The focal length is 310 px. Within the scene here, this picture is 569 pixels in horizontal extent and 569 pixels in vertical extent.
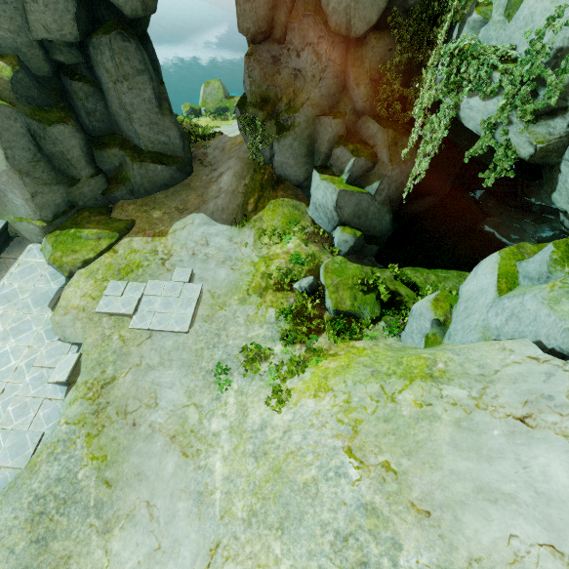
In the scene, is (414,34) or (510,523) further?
(414,34)

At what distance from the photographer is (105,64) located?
14367 millimetres

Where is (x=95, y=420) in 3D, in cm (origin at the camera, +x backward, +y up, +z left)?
(-1037, -458, 637)

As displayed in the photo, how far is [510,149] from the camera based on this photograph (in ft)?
23.9

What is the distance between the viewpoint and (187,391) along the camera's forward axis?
10.9m

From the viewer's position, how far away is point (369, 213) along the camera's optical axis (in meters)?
13.2

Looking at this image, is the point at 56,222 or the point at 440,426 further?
the point at 56,222

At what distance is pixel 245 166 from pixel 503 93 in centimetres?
1119

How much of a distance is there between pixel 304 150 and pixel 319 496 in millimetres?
12525

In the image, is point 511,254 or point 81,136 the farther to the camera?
point 81,136

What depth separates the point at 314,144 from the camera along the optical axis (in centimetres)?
1348

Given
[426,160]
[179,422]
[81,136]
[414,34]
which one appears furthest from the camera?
[81,136]

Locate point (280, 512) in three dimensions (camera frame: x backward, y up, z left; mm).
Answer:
(-6971, -5197, 89)

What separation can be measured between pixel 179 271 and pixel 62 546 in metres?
9.70

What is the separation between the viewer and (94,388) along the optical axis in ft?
36.2

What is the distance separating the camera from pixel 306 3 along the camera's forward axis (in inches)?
451

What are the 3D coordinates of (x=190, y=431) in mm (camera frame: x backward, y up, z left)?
(-9818, -4704, 2985)

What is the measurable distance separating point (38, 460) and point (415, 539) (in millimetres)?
11164

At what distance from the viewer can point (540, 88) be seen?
258 inches

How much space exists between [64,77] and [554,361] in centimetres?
2135

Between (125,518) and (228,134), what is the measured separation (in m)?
19.9

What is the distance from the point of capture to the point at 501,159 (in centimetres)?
757

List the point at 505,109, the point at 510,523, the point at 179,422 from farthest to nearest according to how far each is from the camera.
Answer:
the point at 179,422 → the point at 505,109 → the point at 510,523
